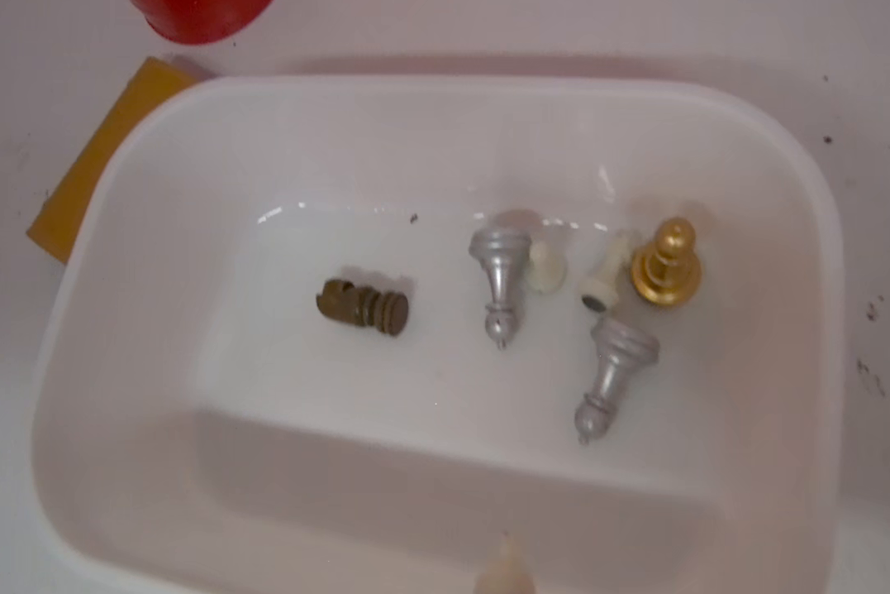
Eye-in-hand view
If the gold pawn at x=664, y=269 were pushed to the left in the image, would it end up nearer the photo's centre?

yes

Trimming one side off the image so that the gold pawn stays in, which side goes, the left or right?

left

